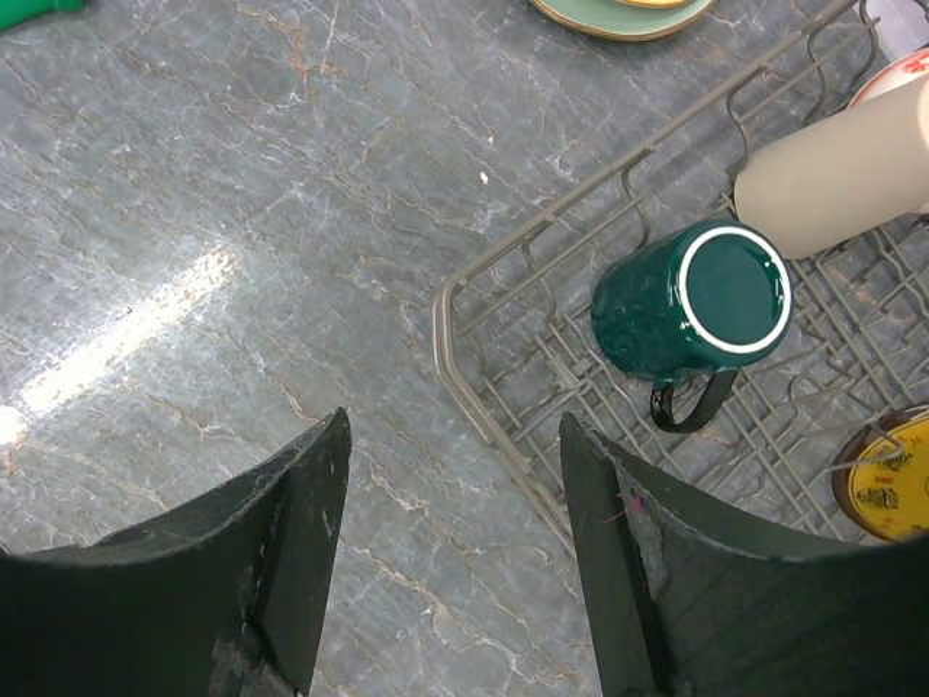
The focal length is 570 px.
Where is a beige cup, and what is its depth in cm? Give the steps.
Position in the image: (836, 166)
Edges: (822, 121), (868, 226)
Size in the image = √((868 − 822)² + (226 − 121)²) = 115 px
Actual size ≈ 7.0 cm
Distance = focal length × actual size ÷ size in the image = 570 × 7.0 ÷ 115 = 34.7 cm
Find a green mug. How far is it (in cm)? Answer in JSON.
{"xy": [693, 301], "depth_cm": 29.6}
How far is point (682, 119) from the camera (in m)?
0.366
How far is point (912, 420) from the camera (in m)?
0.410
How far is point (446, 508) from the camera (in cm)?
35.3
